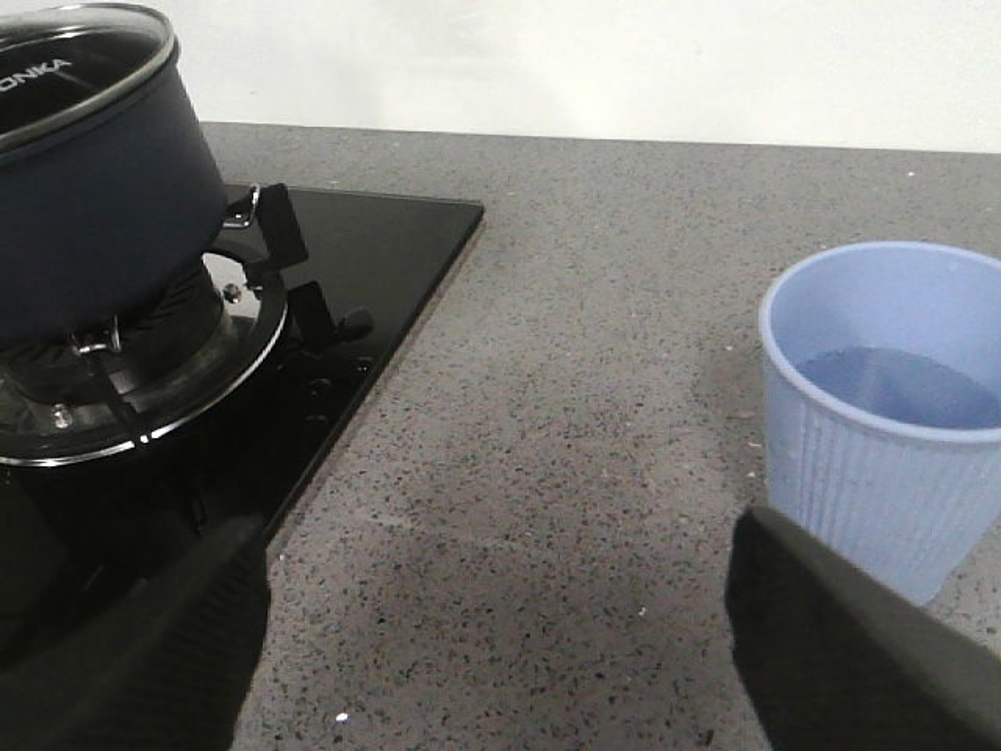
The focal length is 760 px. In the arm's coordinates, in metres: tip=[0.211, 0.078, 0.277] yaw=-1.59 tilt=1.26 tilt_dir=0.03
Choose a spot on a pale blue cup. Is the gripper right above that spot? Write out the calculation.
Pale blue cup: at (884, 454)
Where the gripper would land: below the image
Gap right in the image ≈ 0.087 m
Gap up in the image ≈ 0.063 m
Image right, in the arm's axes = (cos(yaw), sin(yaw)) = (cos(-1.59), sin(-1.59)) = (-0.019, -1.000)
Image up, in the arm's axes = (-sin(yaw), cos(yaw)) = (1.000, -0.019)
Move = gap right · image right + gap up · image up = 0.087 · (-0.019, -1.000) + 0.063 · (1.000, -0.019) = (0.061, -0.088) m
New position = tip + move = (0.211, 0.078) + (0.061, -0.088) = (0.272, -0.010) m
Distance to move = √(0.061² + (-0.088)²) = 0.107 m
Lined up (within 0.02 m)? 0.107 ≥ 0.02, so no
